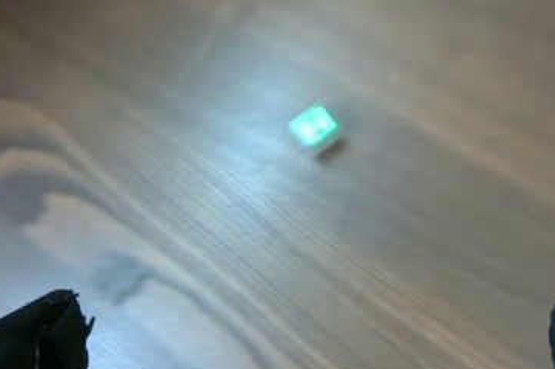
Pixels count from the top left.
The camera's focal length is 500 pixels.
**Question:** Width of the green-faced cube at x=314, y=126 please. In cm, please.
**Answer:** Roughly 3.4 centimeters

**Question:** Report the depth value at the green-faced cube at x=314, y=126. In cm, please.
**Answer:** Roughly 42.9 centimeters

